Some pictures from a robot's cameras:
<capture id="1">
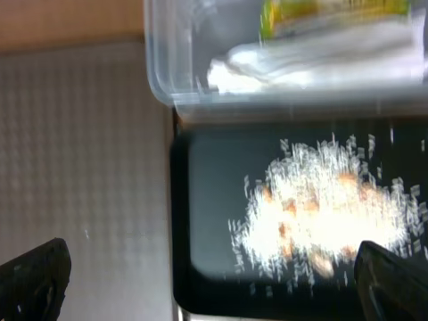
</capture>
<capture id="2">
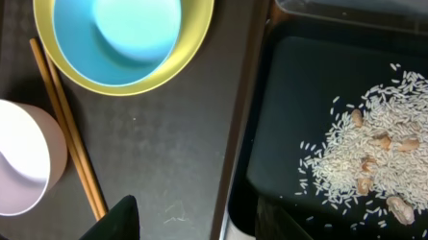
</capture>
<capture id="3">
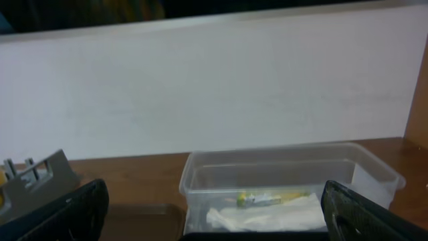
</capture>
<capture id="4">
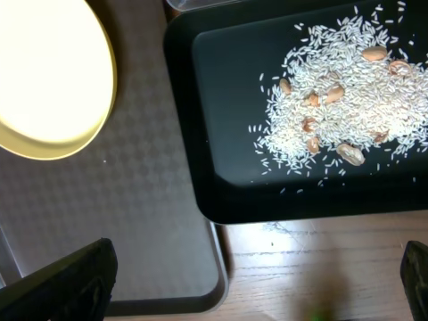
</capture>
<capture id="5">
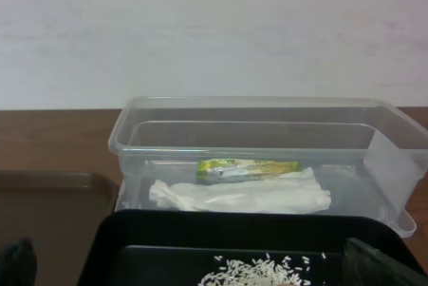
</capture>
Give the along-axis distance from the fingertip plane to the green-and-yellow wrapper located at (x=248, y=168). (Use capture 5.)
Around 27.5 cm to go.
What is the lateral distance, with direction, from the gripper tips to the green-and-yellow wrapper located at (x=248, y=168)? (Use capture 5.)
Roughly 8.0 cm right.
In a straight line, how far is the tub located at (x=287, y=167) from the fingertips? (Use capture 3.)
Distance is 36.4 cm.
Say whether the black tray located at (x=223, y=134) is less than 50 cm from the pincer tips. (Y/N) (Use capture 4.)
Y
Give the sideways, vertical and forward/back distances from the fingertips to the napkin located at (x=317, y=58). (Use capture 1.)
10.2 cm right, 4.5 cm up and 21.8 cm forward to get there.
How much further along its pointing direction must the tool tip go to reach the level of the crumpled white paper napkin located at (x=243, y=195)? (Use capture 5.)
22.3 cm more.
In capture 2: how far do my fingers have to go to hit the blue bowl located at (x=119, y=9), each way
Head 7.5 cm left, 3.2 cm up and 25.0 cm forward.
